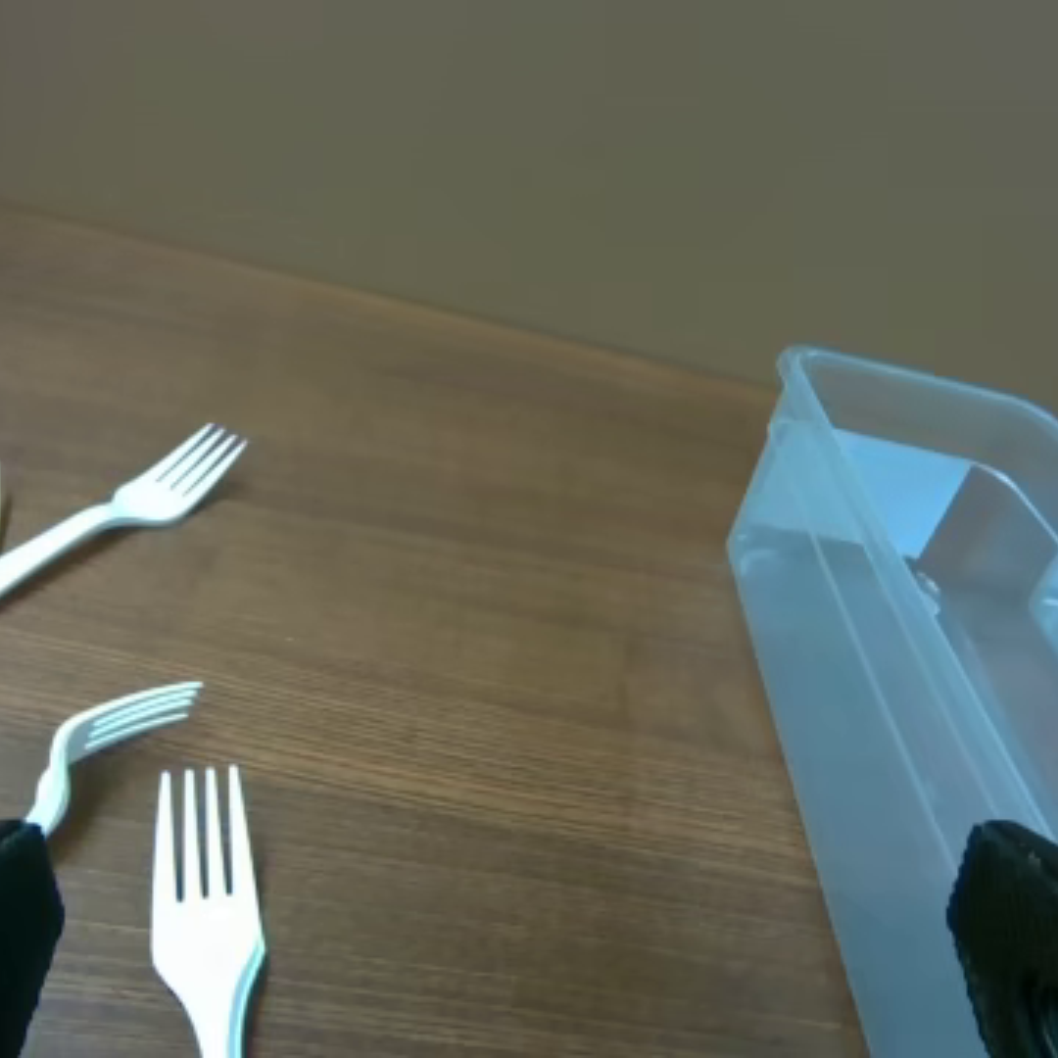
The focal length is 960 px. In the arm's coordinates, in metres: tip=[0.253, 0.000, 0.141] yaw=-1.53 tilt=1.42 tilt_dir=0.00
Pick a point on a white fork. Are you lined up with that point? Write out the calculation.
White fork: pixel (207, 900)
Spot straight below the gripper: below the image
Gap right in the image ≈ -0.043 m
Gap up in the image ≈ 0.089 m
Image right, in the arm's axes = (cos(yaw), sin(yaw)) = (cos(-1.53), sin(-1.53)) = (0.041, -0.999)
Image up, in the arm's axes = (-sin(yaw), cos(yaw)) = (0.999, 0.041)
Move = gap right × image right + gap up × image up = -0.043 × (0.041, -0.999) + 0.089 × (0.999, 0.041) = (0.087, 0.047) m
New position = tip + move = (0.253, 0.000) + (0.087, 0.047) = (0.340, 0.047) m
Length of the move = √(0.087² + 0.047²) = 0.099 m
Lined up (within 0.02 m)? 0.099 ≥ 0.02, so no
